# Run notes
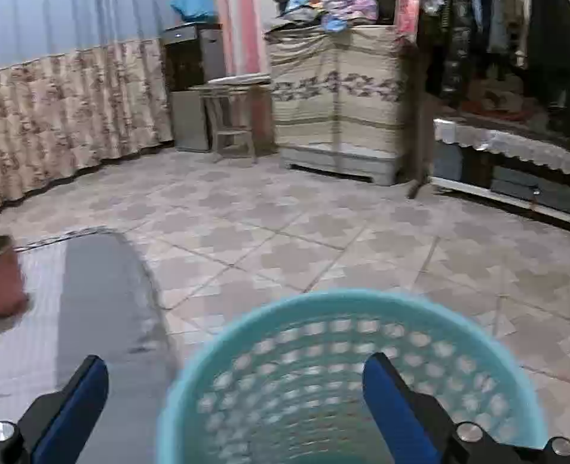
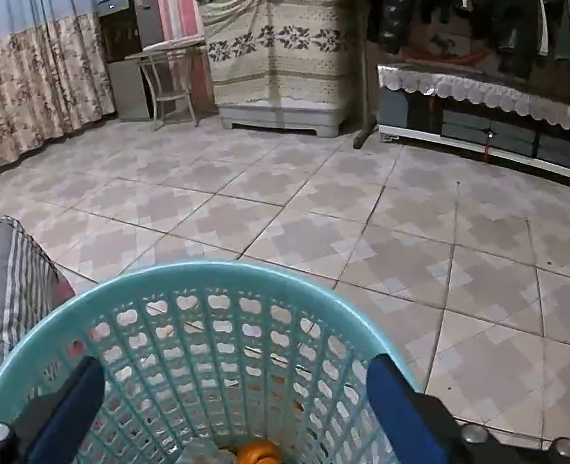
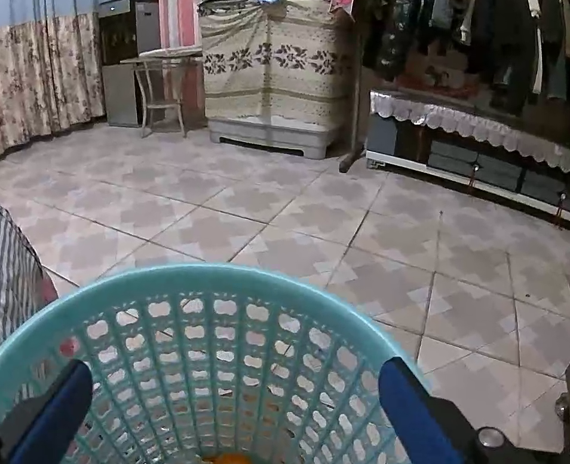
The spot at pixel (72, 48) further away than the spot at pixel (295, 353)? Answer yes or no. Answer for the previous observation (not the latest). yes
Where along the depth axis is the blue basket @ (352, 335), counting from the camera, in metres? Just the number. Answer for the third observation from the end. 0.3
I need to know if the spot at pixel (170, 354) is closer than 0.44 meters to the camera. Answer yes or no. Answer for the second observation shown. yes
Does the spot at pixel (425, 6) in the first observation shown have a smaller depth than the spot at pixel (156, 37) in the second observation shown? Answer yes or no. yes
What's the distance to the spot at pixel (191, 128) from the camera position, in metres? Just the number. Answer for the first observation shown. 2.8
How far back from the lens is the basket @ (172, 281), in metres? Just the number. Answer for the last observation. 0.2
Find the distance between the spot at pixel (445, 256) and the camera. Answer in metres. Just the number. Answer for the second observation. 1.0
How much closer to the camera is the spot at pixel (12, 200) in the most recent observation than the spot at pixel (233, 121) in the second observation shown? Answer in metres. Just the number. 0.7
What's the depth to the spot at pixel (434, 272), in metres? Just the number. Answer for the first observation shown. 1.2
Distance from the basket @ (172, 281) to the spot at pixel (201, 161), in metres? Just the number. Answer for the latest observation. 1.7
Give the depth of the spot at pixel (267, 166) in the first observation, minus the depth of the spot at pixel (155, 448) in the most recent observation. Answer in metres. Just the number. 2.1
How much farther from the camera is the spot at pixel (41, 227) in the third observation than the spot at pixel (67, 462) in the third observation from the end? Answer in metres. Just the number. 1.2
